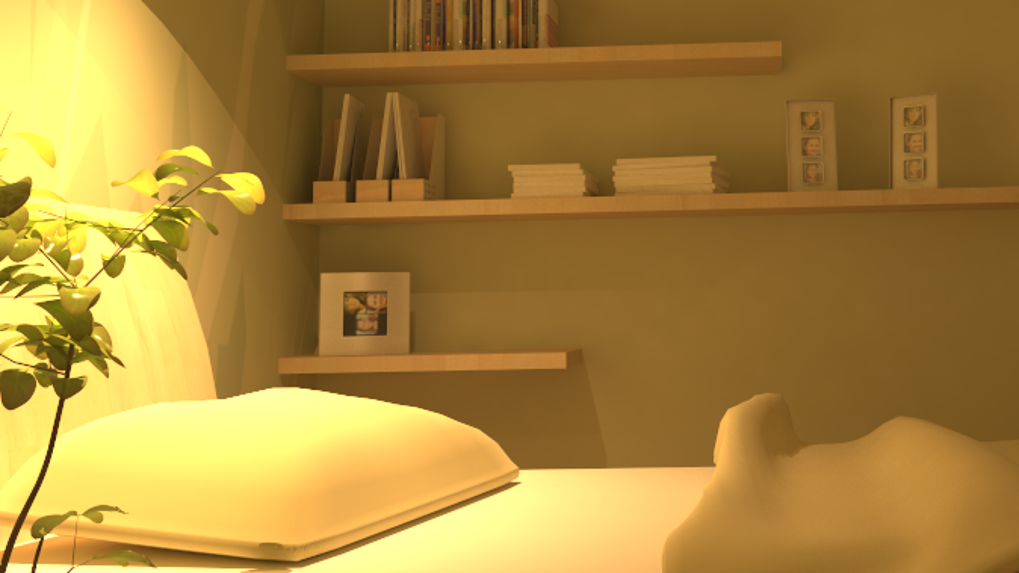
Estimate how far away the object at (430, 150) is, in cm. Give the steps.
Edges: (421, 116), (421, 199)
Actual span ≈ 23.0 cm
Span in pixels = 199 - 116 = 83 px
Focal length ≈ 1340 px
Depth = focal length · actual span / span in pixels = 1340 · 23.0 / 83 = 371.3 cm
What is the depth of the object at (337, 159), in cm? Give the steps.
Edges: (353, 104), (333, 202)
Actual span ≈ 27.7 cm
Span in pixels = √((353 - 333)² + (202 - 104)²) = 100 px
Depth = focal length · actual span / span in pixels = 1340 · 27.7 / 100 = 371.2 cm
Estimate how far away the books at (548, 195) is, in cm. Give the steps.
Edges: (510, 195), (595, 194)
Actual span ≈ 23.2 cm
Span in pixels = √((595 - 510)² + (195 - 194)²) = 85 px
Depth = focal length · actual span / span in pixels = 1340 · 23.2 / 85 = 365.7 cm
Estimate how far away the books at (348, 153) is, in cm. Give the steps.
Edges: (360, 101), (346, 199)
Actual span ≈ 27.4 cm
Span in pixels = √((360 - 346)² + (199 - 101)²) = 99 px
Depth = focal length · actual span / span in pixels = 1340 · 27.4 / 99 = 370.9 cm
